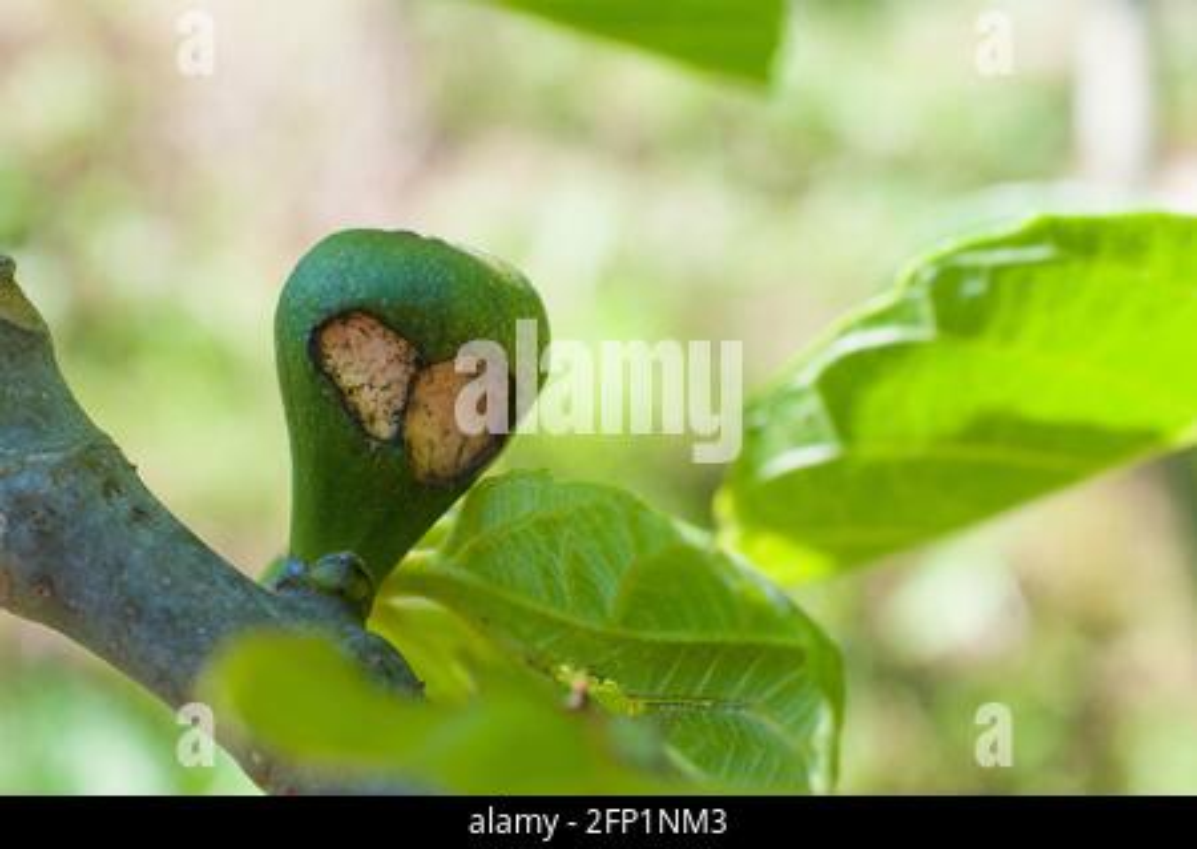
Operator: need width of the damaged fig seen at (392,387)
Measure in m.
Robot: 0.038 m
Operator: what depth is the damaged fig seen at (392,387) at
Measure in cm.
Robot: 46.7 cm
